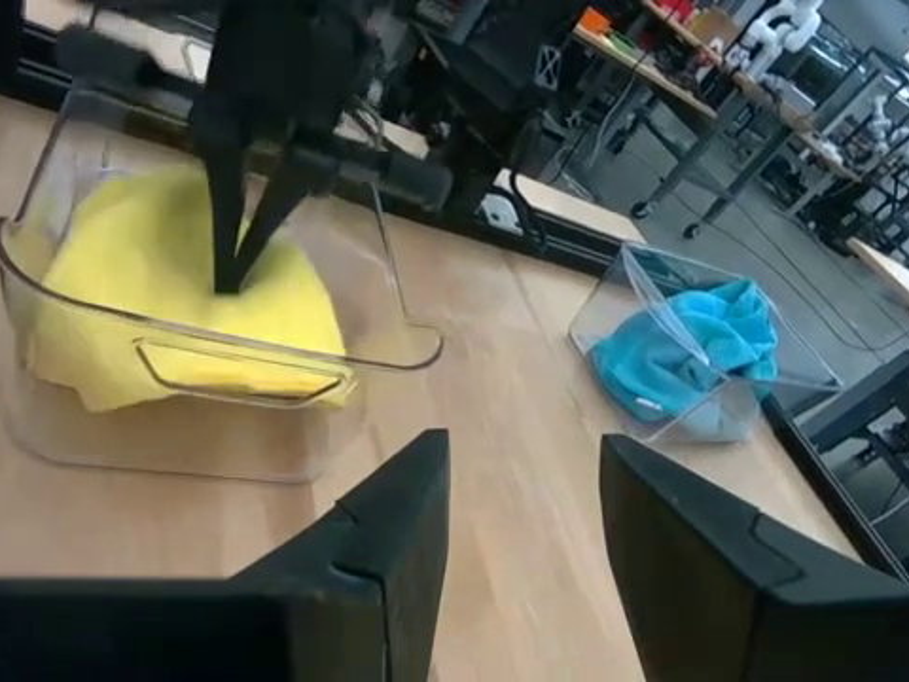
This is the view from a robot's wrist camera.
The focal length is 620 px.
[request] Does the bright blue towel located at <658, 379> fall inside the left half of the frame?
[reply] No
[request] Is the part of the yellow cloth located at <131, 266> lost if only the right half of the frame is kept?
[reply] Yes
